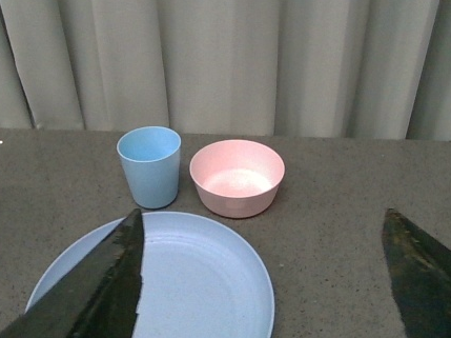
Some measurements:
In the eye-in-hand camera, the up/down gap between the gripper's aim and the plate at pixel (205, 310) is twenty-eight centimetres down.
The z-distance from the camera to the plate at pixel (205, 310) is forty centimetres.
